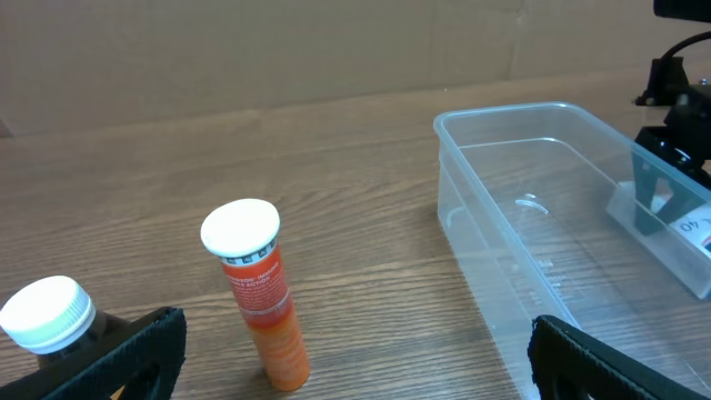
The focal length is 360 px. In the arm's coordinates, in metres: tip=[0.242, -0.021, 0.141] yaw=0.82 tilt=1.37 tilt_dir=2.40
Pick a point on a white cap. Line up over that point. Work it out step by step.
White cap: at (48, 315)
Going straight down, the gripper lands: below the image
Gap right in the image: about -0.137 m
Gap up in the image: about 0.038 m
Image right, in the arm's axes = (cos(yaw), sin(yaw)) = (cos(0.82), sin(0.82)) = (0.682, 0.731)
Image up, in the arm's axes = (-sin(yaw), cos(yaw)) = (-0.731, 0.682)
Move = gap right * image right + gap up * image up = -0.137 * (0.682, 0.731) + 0.038 * (-0.731, 0.682) = (-0.121, -0.074) m
Target = tip + move = (0.242, -0.021) + (-0.121, -0.074) = (0.121, -0.095) m
Distance to move = sqrt((-0.121)^2 + (-0.074)^2) = 0.142 m
Lined up before the move (within 0.02 m)? 0.142 >= 0.02, so no
